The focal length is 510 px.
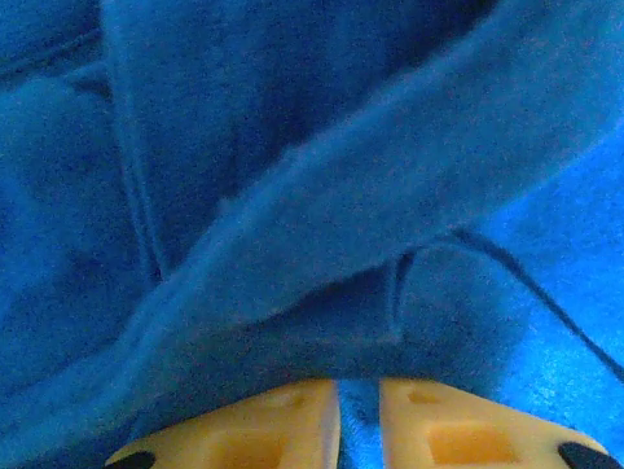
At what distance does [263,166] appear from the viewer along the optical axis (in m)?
0.085

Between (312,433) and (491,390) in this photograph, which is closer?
(312,433)

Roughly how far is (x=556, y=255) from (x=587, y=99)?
31 mm

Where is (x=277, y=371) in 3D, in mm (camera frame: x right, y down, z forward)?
(-6, 24, 89)

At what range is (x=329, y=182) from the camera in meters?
0.079

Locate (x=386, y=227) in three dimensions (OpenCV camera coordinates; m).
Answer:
(0.013, -0.001, 0.085)

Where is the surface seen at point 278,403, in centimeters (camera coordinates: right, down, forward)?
(-0.5, 2.6, 8.0)

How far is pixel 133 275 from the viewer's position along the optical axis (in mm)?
88

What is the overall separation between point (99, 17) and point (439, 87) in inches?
2.24

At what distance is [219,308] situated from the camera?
0.083 metres

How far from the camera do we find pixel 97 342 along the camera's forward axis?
0.088m

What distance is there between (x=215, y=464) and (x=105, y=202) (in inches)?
1.78

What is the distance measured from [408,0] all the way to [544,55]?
0.083 ft

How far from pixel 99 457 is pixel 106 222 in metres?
0.040

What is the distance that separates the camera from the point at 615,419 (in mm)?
104

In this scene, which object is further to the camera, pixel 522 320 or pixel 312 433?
pixel 522 320

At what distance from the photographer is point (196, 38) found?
0.265 feet

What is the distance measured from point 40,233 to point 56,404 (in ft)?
0.091

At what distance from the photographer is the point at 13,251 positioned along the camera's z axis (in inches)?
3.38

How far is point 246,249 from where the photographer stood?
8.1 cm
